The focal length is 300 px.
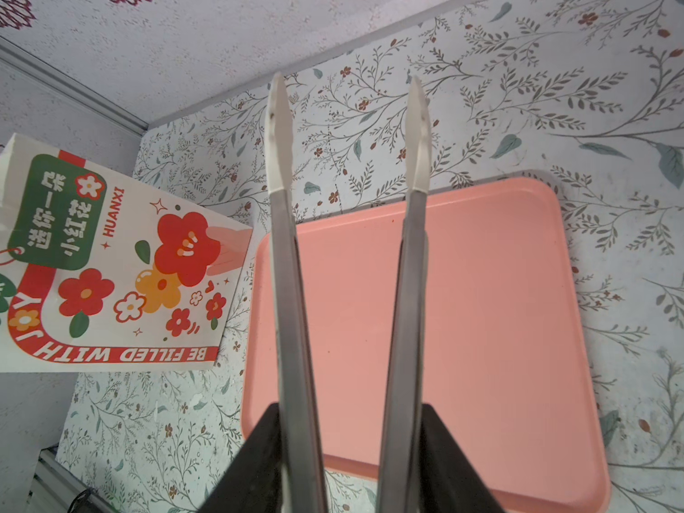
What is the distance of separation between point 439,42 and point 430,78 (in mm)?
49

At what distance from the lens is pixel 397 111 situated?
39.8 cm

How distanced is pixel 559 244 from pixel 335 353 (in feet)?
0.837

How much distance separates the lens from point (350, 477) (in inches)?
12.97

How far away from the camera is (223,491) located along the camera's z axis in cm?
6.4

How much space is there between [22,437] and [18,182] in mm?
685

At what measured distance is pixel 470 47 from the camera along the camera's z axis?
0.363m

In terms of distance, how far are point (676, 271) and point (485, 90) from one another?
0.796 feet

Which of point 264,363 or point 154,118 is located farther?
point 154,118

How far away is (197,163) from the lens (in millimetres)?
621

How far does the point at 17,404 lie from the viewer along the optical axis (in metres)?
0.656

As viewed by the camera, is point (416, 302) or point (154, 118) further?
point (154, 118)

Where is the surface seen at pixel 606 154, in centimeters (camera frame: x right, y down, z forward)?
(24.4, -8.9, 26.9)

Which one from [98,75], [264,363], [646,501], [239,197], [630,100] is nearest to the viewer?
[646,501]

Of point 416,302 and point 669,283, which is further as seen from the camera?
point 669,283

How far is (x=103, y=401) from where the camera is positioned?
1.987 ft

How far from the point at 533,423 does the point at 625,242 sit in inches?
6.44

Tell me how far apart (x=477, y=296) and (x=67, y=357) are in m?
0.419

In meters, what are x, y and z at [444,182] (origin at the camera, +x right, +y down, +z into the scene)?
(0.119, -0.080, 0.344)

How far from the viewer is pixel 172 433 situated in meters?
0.486

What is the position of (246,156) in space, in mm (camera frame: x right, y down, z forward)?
(-169, -169, 545)

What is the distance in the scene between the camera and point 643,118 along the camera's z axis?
0.851ft

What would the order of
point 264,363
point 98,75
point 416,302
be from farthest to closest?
point 98,75, point 264,363, point 416,302
